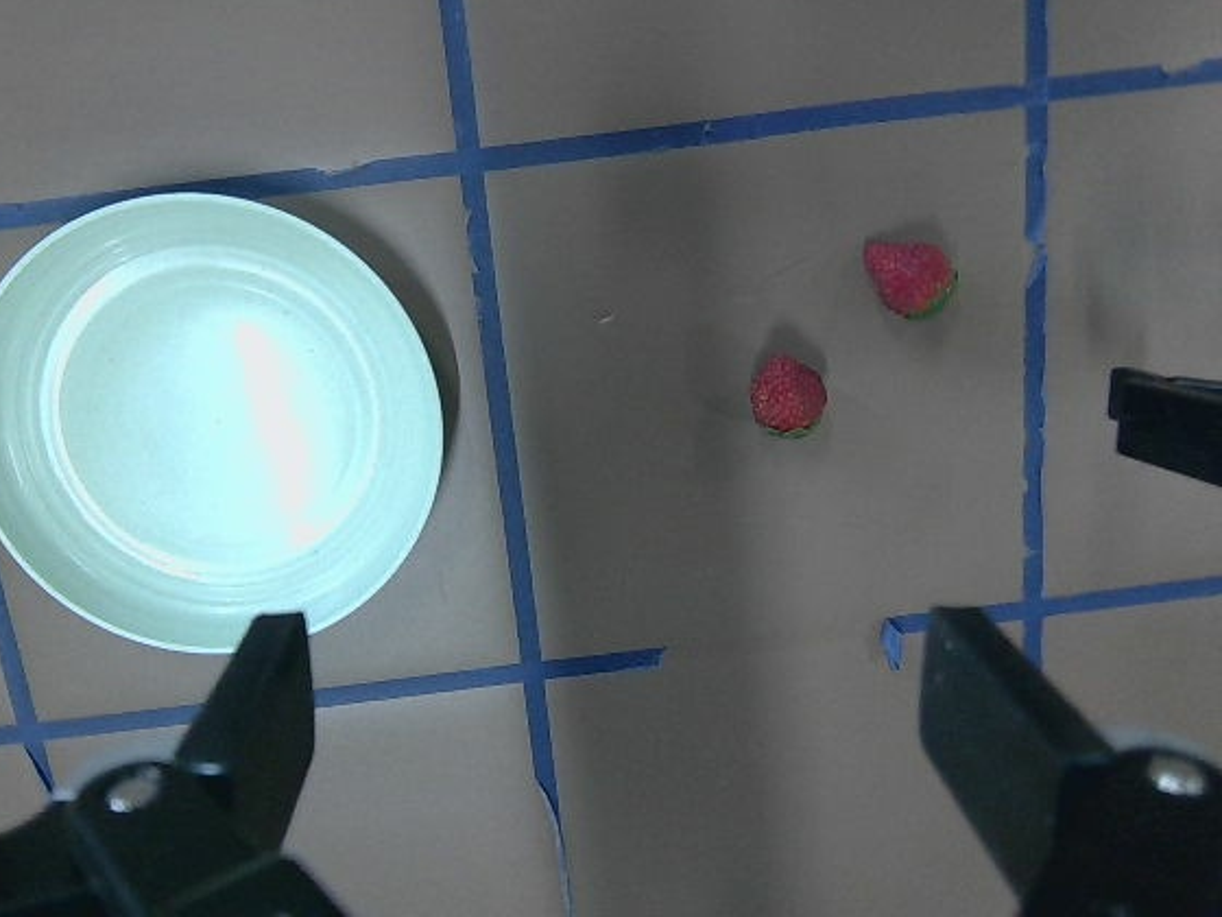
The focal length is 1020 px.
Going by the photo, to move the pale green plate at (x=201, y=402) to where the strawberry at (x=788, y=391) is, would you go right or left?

right

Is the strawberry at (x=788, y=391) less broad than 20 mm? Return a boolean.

false

